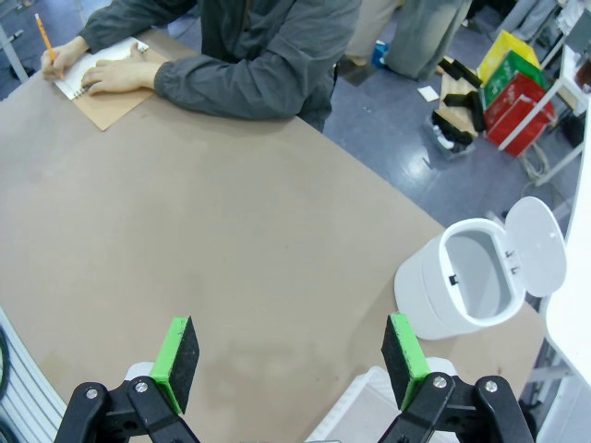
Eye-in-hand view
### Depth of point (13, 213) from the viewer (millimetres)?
434

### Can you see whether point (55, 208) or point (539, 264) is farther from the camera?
point (55, 208)

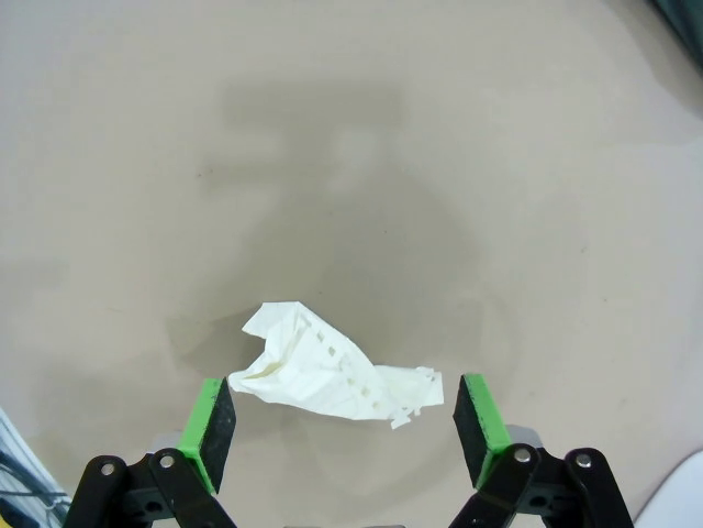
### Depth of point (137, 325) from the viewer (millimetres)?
177

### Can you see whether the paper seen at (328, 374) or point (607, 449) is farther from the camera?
point (607, 449)

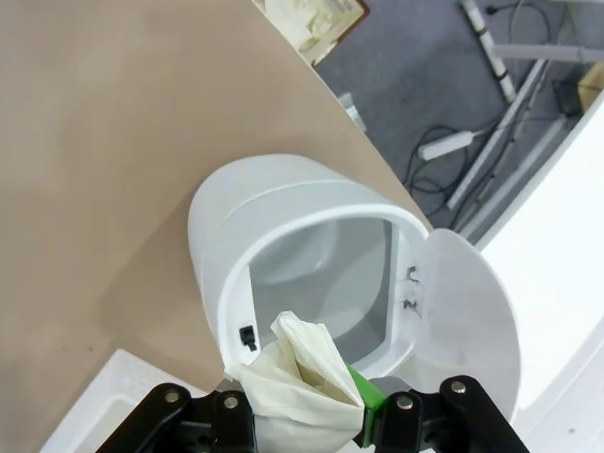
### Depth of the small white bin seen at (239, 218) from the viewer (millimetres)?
199

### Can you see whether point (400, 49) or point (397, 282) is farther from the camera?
point (400, 49)

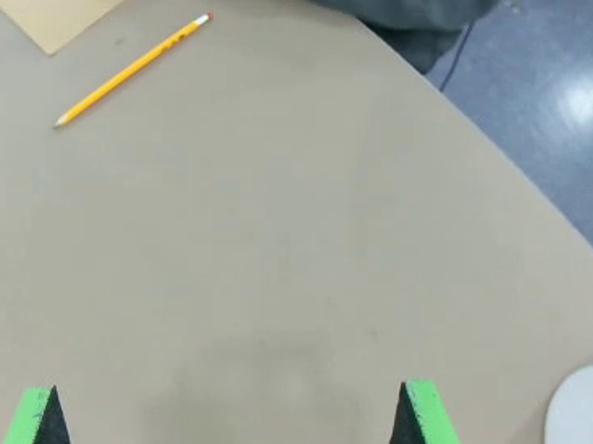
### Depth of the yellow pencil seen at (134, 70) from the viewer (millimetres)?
514

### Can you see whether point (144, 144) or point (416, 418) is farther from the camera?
point (144, 144)

